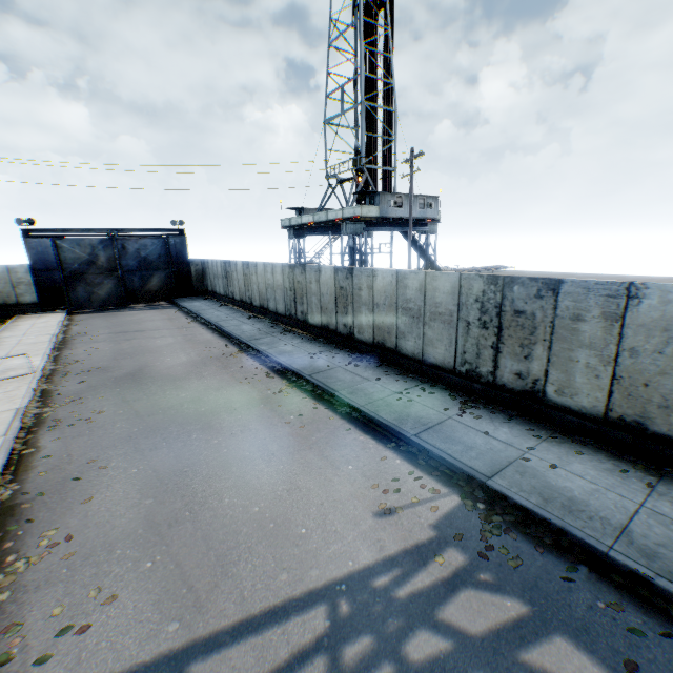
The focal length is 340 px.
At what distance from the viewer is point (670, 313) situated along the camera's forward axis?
596 cm

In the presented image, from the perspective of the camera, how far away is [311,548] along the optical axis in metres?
5.18

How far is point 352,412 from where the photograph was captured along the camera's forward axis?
9.27m

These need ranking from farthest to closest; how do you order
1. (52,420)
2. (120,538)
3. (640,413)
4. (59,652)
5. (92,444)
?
(52,420), (92,444), (640,413), (120,538), (59,652)

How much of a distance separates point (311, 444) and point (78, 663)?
484 cm

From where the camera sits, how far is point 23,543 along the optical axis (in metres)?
5.44

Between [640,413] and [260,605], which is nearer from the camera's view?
[260,605]

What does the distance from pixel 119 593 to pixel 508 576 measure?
17.5 ft

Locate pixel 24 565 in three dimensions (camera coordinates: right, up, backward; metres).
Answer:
(-4.68, -3.43, -5.05)

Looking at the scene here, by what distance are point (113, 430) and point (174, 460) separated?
2.60 meters

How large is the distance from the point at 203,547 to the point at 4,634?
7.61 ft

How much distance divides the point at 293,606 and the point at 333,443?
3716 mm

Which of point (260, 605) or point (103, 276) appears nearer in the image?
point (260, 605)

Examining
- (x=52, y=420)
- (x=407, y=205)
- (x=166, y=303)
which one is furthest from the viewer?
(x=166, y=303)

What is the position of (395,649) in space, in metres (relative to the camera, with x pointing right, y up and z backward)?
(0.68, -3.58, -3.86)

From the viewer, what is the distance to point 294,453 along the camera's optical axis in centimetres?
755

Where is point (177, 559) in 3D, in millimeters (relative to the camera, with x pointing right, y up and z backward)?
(-2393, -3357, -5055)

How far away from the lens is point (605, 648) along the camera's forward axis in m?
3.80

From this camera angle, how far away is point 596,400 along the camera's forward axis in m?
7.12

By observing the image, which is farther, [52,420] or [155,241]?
[155,241]

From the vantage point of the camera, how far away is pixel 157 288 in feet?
98.6

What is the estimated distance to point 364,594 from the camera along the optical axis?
4.47 metres

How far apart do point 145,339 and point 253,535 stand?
1544 cm
